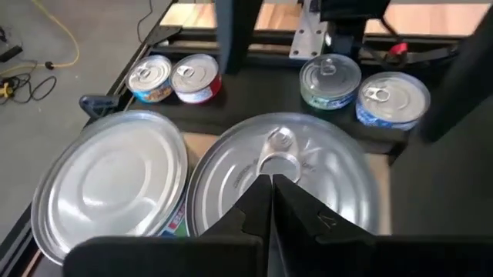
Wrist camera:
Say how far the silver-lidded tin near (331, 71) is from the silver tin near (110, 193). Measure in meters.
0.34 m

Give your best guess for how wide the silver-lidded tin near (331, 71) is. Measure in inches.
3 in

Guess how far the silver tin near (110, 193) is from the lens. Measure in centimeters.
12 cm

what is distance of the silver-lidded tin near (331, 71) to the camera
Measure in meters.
0.37 m

